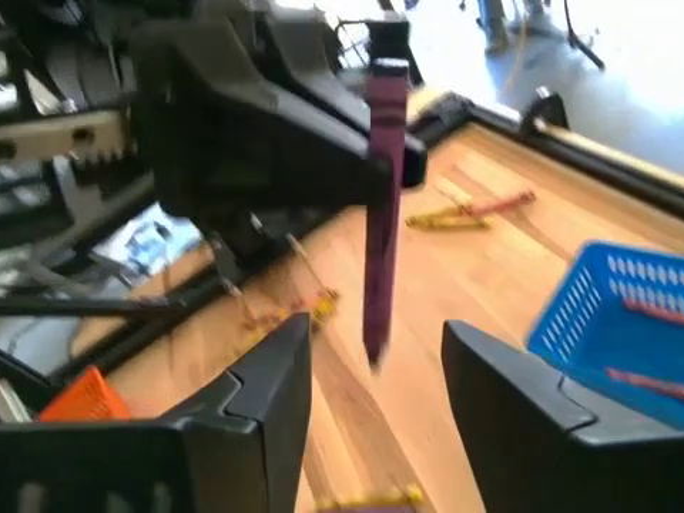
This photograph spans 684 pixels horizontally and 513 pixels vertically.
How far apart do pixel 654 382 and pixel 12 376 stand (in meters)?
0.72

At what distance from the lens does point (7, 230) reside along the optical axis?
0.14 meters

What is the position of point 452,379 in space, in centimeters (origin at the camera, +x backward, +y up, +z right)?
(-9.8, -2.6, 2.4)

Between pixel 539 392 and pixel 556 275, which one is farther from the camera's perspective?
pixel 556 275

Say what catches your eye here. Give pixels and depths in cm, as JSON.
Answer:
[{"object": "blue basket", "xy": [679, 328], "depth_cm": 34.8}]

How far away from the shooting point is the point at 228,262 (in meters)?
0.68

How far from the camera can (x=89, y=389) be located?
584mm

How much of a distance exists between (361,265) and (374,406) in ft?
0.63

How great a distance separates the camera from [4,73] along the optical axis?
129mm

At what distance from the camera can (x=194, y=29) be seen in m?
0.13

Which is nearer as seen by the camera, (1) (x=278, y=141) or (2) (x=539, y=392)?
(2) (x=539, y=392)

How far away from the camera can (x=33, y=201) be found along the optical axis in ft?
0.47

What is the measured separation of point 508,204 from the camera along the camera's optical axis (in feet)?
1.71

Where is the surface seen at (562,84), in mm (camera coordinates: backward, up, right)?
(-2208, 826, 1059)

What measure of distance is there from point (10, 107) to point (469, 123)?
63.1 centimetres

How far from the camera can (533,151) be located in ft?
1.86

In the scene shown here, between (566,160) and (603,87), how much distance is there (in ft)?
6.20

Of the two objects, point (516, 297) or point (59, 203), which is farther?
point (516, 297)
